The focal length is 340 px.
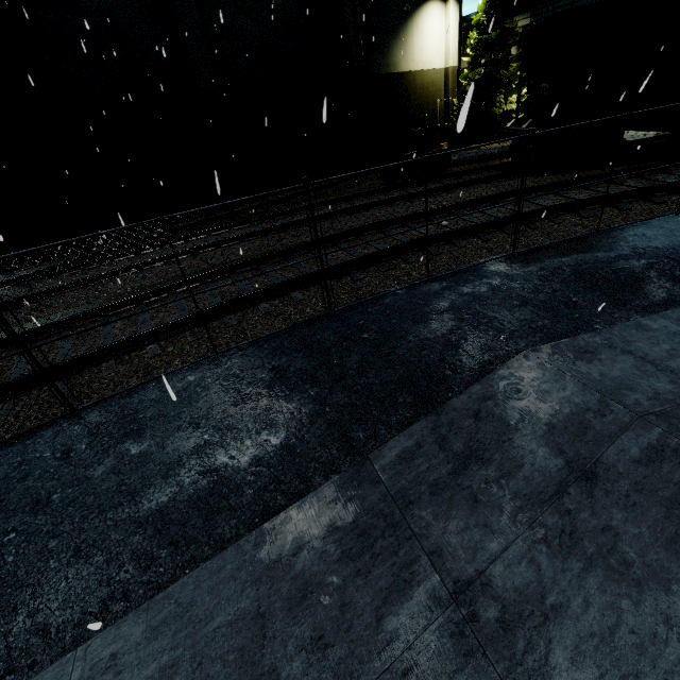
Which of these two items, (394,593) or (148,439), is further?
(148,439)

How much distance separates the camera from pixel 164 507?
10.5 feet

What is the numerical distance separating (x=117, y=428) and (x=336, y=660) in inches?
144

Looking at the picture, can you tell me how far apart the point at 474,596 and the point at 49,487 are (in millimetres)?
4212

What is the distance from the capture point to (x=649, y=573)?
2.08m

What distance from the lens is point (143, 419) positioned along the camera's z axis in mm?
4328

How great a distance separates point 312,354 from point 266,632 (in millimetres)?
3276

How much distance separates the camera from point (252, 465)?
3.46 m

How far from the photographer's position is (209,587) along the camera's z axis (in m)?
2.40

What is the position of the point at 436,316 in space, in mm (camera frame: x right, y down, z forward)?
(1510, -375, 5340)

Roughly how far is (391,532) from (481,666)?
0.85 m

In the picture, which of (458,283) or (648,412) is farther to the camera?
(458,283)

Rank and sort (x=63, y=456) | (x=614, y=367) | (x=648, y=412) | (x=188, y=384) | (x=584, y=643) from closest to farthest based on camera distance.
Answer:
(x=584, y=643), (x=648, y=412), (x=614, y=367), (x=63, y=456), (x=188, y=384)

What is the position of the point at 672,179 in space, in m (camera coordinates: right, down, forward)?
(9.02, -4.37, 9.23)

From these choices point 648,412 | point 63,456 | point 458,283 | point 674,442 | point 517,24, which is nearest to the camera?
point 674,442

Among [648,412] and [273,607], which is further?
[648,412]

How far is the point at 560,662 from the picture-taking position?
1.82 meters

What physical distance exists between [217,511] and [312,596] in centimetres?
131

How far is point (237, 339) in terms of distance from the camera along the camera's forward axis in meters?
5.62

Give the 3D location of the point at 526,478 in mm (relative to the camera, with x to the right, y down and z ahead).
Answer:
(1482, 1102, 2703)

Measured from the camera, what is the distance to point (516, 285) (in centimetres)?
592

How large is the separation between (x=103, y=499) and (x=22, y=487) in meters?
1.13

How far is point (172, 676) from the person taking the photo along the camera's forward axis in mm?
2020
